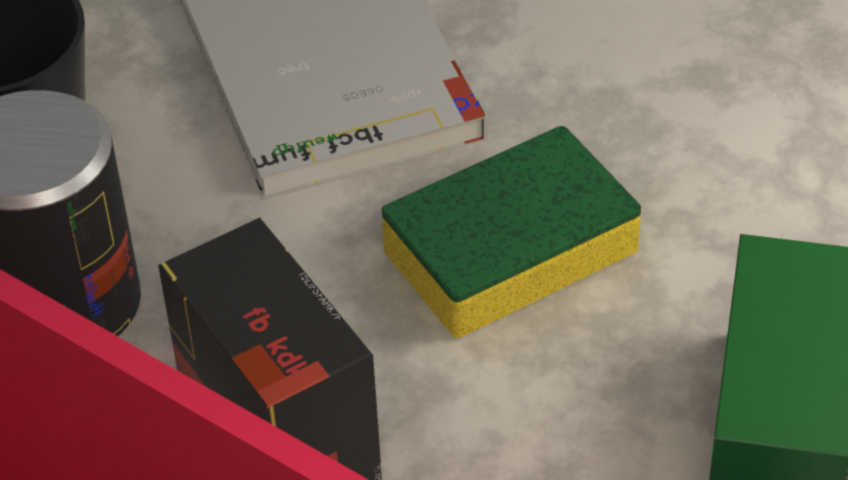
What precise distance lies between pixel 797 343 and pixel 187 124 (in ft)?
1.18

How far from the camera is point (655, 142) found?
3.464ft

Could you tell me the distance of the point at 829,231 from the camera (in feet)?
3.31

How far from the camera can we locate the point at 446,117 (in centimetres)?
104.9

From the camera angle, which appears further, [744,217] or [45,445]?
[744,217]

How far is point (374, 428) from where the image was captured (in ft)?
2.87

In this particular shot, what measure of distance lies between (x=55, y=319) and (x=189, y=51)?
17.24 inches

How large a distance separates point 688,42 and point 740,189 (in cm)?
11.1

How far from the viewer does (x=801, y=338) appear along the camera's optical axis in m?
0.87

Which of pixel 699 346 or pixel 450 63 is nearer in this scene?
pixel 699 346

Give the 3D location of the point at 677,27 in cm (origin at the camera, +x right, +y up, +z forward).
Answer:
(13.6, 11.4, 111.5)

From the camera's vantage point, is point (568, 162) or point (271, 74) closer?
point (568, 162)

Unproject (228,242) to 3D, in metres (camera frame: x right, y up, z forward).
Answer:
(-0.083, -0.001, 0.884)

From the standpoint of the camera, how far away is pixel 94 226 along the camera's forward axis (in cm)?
91.6

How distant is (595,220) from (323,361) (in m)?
0.19

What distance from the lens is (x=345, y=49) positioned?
3.562 feet

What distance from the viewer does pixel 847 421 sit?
844mm
